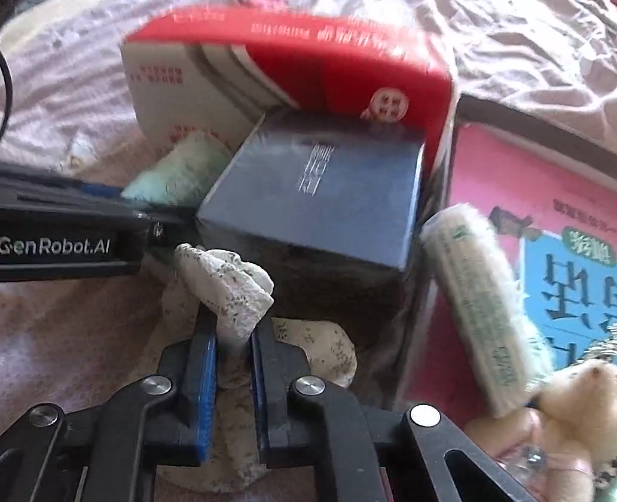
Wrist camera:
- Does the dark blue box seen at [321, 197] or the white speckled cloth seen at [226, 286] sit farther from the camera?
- The more distant is the dark blue box.
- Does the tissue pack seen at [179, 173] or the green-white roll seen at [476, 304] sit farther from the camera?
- The more distant is the tissue pack.
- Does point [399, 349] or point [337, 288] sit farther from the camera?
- The more distant is point [399, 349].
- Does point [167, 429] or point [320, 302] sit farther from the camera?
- The more distant is point [320, 302].
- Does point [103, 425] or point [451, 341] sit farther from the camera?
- The more distant is point [451, 341].
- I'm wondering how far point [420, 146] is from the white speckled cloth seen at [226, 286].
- Somewhere around 97 millimetres.
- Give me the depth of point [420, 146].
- About 144 millimetres.
